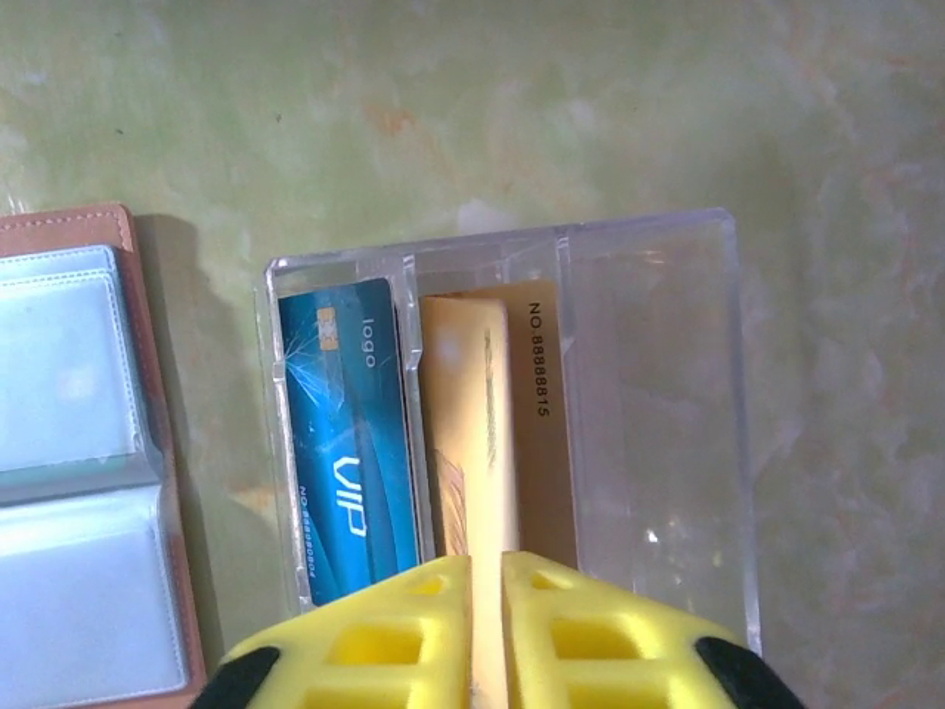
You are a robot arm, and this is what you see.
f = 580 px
Would translating the teal-blue credit card @ [347, 436] in the image's +x direction increase its horizontal distance from the gripper? Return a boolean.
false
Relative to the tilted gold credit card @ [473, 429], how far left/right, up/down and forward/back is the teal-blue credit card @ [347, 436], using the camera's directions? In inches, please.
1.3 inches left / 0.2 inches down / 1.1 inches forward
